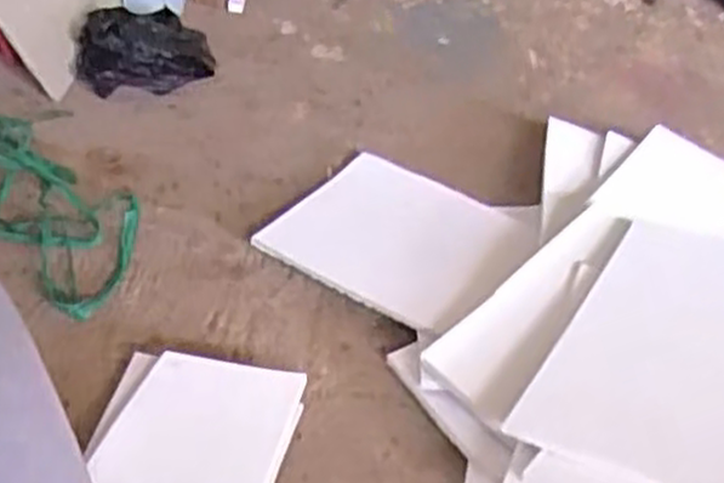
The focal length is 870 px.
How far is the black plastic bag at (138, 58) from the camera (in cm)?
125.4
